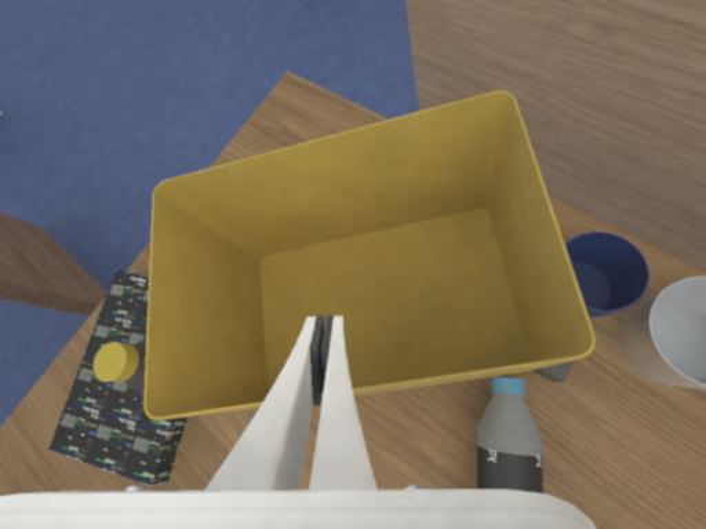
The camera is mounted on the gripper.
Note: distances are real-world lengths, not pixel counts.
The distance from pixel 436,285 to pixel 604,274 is 6.5 in.
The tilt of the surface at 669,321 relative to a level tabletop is 0°.
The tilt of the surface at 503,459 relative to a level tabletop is 15°.
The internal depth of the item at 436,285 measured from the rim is 7.5 in.
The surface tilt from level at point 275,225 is 90°.
